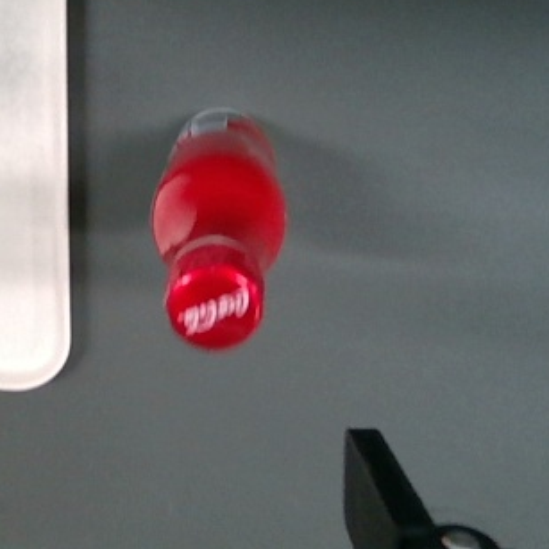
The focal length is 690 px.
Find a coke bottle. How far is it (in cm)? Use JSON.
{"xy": [219, 201], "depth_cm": 23.2}
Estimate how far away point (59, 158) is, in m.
0.366
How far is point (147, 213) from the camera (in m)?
0.376
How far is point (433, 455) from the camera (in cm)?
41.4
